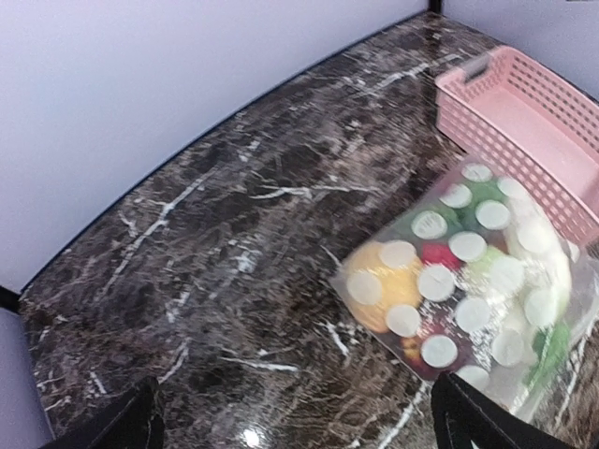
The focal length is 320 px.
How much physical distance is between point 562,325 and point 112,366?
49.9 centimetres

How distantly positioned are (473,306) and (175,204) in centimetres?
40.6

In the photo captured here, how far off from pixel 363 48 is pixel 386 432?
64.2cm

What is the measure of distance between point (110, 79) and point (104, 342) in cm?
37.3

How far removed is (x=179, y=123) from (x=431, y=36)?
21.46 inches

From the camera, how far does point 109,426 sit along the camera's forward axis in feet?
0.196

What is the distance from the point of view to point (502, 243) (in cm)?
22.3

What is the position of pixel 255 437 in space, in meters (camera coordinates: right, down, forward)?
(-0.038, 0.220, 0.285)

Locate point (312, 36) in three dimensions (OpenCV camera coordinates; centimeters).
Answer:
(3.9, -36.1, 54.0)

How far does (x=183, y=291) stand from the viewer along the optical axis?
0.384 meters

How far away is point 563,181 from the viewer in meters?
0.342

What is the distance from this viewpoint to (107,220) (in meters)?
0.475

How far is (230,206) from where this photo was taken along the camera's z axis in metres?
0.433

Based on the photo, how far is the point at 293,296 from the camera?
1.163ft

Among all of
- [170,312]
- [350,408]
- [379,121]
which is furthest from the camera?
[379,121]

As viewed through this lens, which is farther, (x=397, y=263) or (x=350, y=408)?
(x=350, y=408)

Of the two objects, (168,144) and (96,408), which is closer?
(96,408)

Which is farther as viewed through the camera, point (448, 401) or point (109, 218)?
point (109, 218)

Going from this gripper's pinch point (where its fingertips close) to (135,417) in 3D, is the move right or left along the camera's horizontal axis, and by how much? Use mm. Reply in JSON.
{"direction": "left", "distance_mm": 47}

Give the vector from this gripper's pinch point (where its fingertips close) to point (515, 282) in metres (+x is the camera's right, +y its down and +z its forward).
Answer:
(0.174, -0.009, 0.116)

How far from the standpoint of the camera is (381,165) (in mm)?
418

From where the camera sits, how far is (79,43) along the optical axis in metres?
0.320

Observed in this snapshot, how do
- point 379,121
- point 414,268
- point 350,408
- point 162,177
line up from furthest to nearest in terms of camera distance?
point 162,177
point 379,121
point 350,408
point 414,268

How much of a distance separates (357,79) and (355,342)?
434mm

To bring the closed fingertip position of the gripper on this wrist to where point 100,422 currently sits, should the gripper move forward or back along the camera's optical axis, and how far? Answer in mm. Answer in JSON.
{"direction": "back", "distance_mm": 32}

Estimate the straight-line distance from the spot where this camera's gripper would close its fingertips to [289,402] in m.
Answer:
0.242

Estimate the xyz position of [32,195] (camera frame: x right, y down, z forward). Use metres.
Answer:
(-0.417, -0.049, 0.398)
